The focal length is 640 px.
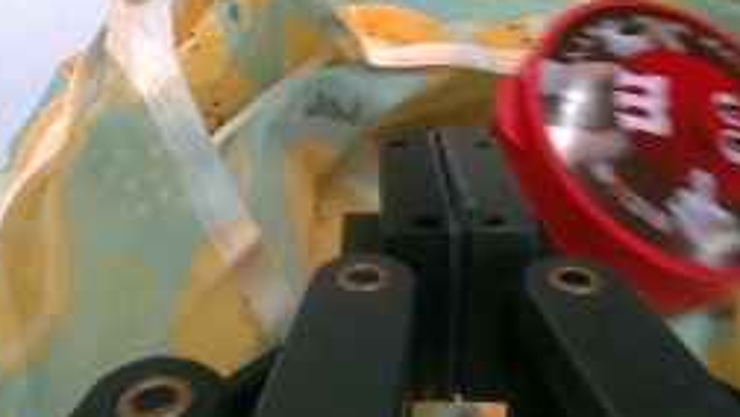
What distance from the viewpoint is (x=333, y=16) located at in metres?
0.134

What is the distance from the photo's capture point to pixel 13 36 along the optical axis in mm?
181

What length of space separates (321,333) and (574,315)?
2.7 cm

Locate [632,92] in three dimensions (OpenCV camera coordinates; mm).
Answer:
(48, -21, 115)

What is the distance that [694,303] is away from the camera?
112mm

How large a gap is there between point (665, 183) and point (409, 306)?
0.200 feet

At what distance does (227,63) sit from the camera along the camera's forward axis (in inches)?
5.60

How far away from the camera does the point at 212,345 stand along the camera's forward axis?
3.53 inches

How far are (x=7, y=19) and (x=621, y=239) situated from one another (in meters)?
0.176

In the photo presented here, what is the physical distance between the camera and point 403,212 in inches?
3.42

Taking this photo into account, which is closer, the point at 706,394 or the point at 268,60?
the point at 706,394

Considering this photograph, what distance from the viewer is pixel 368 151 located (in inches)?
5.53

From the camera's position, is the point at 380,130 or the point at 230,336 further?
the point at 380,130

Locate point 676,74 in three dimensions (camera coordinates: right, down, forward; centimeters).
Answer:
(5.9, -2.6, 12.0)

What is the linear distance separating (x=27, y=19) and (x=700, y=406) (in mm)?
195

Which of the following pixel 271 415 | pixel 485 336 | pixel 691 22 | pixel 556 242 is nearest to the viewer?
pixel 271 415

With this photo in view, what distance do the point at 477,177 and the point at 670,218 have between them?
0.123ft

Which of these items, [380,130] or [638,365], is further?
[380,130]

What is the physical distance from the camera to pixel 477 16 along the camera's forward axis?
156 mm

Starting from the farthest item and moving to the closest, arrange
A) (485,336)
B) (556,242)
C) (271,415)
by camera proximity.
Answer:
(556,242) → (485,336) → (271,415)

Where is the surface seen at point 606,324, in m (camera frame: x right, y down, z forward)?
(0.025, 0.012, 0.067)

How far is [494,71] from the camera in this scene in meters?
0.145
